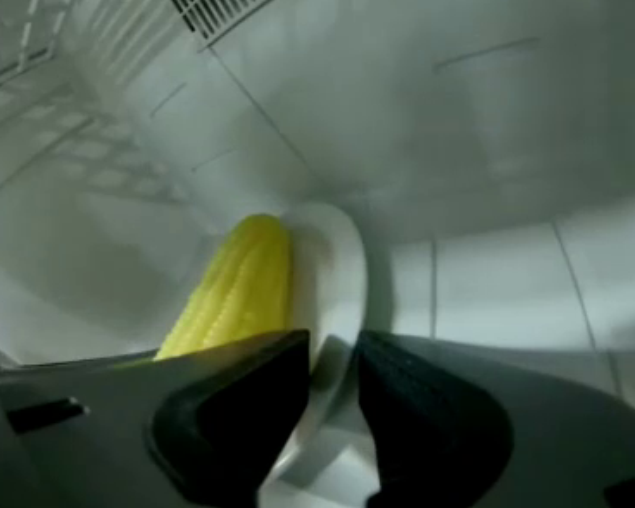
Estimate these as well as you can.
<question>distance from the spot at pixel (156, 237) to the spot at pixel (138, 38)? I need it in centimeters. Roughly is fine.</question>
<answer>About 19 centimeters apart.</answer>
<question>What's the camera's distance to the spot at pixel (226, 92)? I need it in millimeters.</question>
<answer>It's 163 millimeters away.</answer>
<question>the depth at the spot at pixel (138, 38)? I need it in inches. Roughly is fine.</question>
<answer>Looks like 5 inches.</answer>
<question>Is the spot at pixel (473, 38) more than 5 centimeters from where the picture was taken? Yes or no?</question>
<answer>Yes</answer>
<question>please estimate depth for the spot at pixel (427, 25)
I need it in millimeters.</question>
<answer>99 millimeters, roughly.</answer>
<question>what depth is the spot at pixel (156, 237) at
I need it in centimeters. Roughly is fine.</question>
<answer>Maybe 26 centimeters.</answer>
